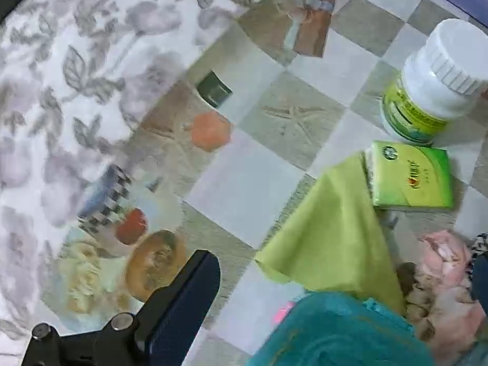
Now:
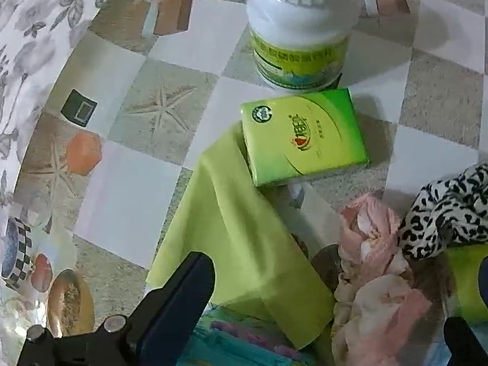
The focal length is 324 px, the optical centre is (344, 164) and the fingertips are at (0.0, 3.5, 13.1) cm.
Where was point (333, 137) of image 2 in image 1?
[434, 184]
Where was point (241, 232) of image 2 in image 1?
[358, 237]
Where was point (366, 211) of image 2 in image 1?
[446, 242]
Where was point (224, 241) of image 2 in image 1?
[336, 240]
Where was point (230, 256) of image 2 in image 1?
[341, 253]
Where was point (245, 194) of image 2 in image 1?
[365, 209]
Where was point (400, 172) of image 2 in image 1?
[464, 220]
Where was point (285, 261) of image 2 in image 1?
[384, 266]
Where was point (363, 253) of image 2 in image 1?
[445, 269]
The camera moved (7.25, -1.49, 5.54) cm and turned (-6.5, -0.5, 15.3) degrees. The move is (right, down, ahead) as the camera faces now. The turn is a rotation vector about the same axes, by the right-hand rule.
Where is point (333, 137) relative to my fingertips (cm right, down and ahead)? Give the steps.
Same point in image 1: (434, 184)
Lens distortion: small
Without the rotation = (434, 184) rotated by (6.5, 0.5, -15.3) degrees = (435, 123)
Disparity in x = 435 − 333 = 102 px
Pixels from centre = 435 − 344 = 91 px
Depth = (focal length × move right − pixels from centre × move ahead) ÷ disparity = (324 × 7.25 − 91 × 5.54) ÷ 102 = (2349 − 504.14) ÷ 102 = 1844.86 ÷ 102 = 18.1 cm
Right of the camera = (x − centre x) × depth ÷ focal length = (333 − 344) × 18.1 ÷ 324 = -0.6 cm
Down from the camera = (y − centre y) × depth ÷ focal length = (137 − 164) × 18.1 ÷ 324 = -1.5 cm
Offset = (right, down, depth) − fingertips = (-0.6, -1.5, 18.1) − (0.0, 3.5, 13.1) = (-0.6, -5.0, 5.0) cm
Is that point where the fingertips would close? no
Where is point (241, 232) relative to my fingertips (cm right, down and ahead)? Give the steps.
Same point in image 1: (358, 237)
Lens distortion: small
Without the rotation = (358, 237) rotated by (6.5, 0.5, -15.3) degrees = (374, 193)
Disparity in x = 374 − 241 = 133 px
Pixels from centre = 374 − 344 = 30 px
Depth = (focal length × move right − pixels from centre × move ahead) ÷ disparity = (324 × 7.25 − 30 × 5.54) ÷ 133 = (2349 − 166.2) ÷ 133 = 2182.8 ÷ 133 = 16.4 cm
Right of the camera ≈ -5.5 cm
Down from the camera ≈ 3.6 cm
Offset = (right, down, depth) − fingertips = (-5.5, 3.6, 16.4) − (0.0, 3.5, 13.1) = (-5.5, 0.1, 3.3) cm
Is that point where the fingertips would close? no
